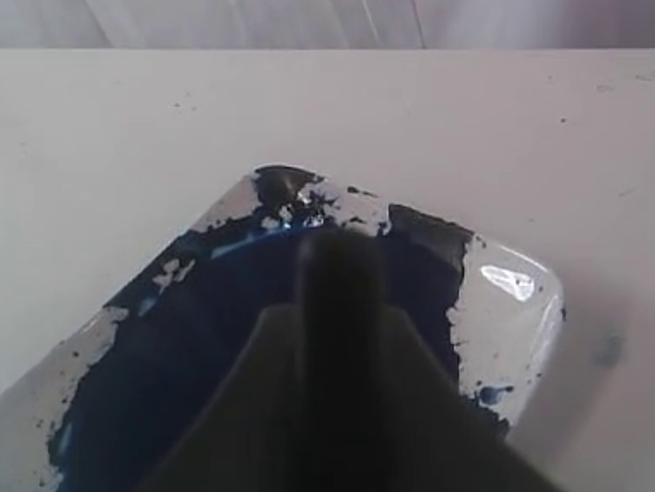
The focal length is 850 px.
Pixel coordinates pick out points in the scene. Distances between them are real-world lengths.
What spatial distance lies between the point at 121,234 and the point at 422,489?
0.497 m

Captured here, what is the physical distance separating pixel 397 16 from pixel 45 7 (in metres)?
0.459

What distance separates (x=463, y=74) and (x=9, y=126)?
1.293ft

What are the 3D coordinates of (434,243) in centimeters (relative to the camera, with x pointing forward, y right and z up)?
(43.3, 5.4, 0.2)

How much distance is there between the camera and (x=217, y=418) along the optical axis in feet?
0.300

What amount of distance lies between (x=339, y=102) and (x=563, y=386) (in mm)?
289

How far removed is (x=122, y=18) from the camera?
0.866m

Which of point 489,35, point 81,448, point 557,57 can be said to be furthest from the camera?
point 489,35

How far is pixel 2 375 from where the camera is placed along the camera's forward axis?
48.3cm

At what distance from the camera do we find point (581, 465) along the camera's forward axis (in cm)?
34.5

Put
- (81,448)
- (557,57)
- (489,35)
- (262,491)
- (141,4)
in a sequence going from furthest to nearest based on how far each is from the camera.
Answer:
1. (141,4)
2. (489,35)
3. (557,57)
4. (81,448)
5. (262,491)

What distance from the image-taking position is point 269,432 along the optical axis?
87mm

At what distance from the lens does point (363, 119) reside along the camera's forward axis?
0.570 metres

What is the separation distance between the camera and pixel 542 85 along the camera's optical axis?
54.1cm

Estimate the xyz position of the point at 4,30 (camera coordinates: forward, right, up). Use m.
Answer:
(1.003, -0.391, 0.261)

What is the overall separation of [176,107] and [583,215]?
0.344 metres

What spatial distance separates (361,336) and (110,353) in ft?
1.208

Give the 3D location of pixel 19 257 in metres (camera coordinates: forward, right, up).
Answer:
(0.567, -0.204, -0.007)

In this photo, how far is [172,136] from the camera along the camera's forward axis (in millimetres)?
626

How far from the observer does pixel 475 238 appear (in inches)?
16.75

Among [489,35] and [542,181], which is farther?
[489,35]

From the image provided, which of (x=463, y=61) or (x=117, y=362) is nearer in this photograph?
(x=117, y=362)

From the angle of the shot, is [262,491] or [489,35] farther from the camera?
[489,35]
